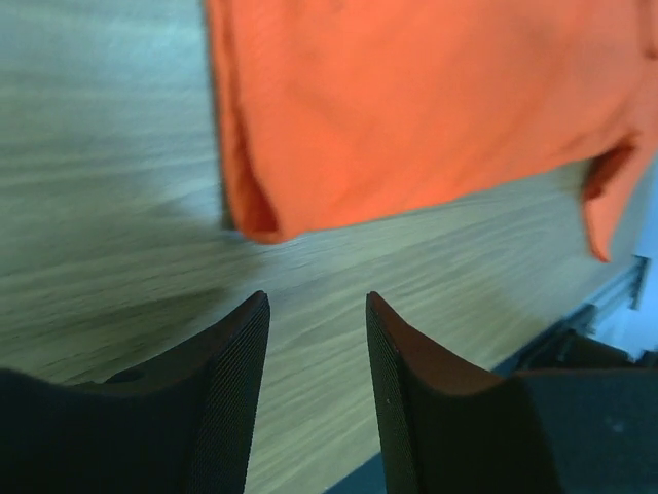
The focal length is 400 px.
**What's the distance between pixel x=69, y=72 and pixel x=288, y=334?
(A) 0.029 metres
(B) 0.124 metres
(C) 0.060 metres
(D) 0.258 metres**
B

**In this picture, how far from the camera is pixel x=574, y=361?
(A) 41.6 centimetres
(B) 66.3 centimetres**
A

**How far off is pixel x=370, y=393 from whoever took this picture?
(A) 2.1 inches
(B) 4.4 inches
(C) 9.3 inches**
C

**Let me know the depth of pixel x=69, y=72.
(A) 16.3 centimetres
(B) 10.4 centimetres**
B

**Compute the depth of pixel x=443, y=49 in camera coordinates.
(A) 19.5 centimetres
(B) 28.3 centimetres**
A

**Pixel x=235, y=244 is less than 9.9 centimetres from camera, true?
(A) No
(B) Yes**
A

